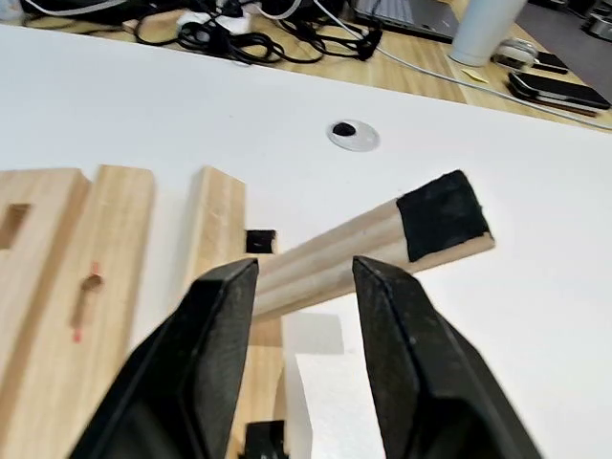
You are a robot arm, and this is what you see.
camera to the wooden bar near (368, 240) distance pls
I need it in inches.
Roughly 4.6 in from the viewpoint.
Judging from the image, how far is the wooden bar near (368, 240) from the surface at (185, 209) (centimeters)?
Best guess: 15.4 cm.
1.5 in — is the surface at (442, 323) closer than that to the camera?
no
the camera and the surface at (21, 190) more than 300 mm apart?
no
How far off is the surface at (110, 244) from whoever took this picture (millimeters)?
Roughly 164 mm.
